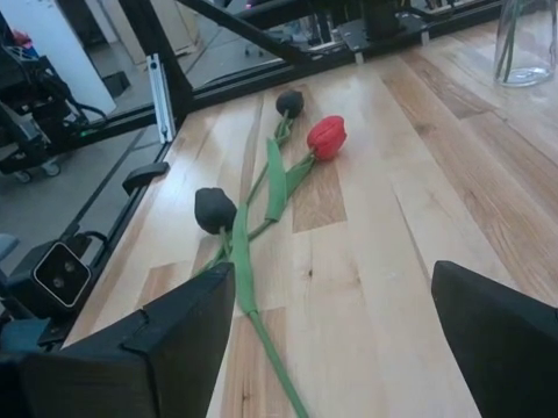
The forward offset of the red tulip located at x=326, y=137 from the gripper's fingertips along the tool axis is 0.281 metres.
